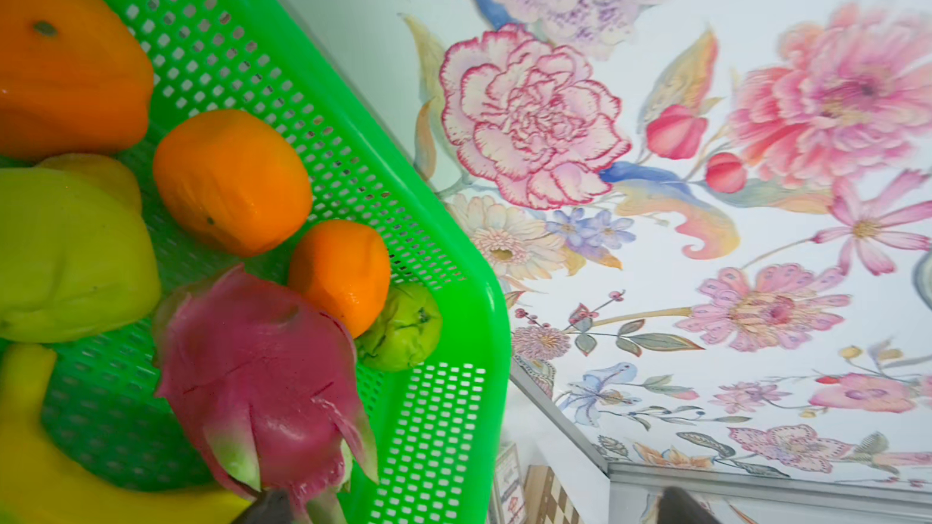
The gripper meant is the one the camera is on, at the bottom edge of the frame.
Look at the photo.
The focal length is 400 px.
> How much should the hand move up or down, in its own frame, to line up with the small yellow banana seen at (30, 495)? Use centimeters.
The gripper should go 5.3 cm down.
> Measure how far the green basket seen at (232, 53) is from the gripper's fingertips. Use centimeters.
Around 23.3 cm, I'd say.
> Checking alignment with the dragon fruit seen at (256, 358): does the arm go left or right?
Left, that's it.
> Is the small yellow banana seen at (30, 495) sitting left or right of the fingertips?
Should be left.
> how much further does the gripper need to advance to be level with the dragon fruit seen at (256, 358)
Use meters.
0.089 m ahead.
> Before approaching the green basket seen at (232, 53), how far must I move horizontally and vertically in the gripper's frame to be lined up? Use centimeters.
Move 12.2 cm left and 9.5 cm up.
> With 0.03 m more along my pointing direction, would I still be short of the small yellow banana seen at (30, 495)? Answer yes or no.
yes
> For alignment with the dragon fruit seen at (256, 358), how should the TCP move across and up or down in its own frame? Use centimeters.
The gripper should go 9.8 cm left and 2.2 cm down.
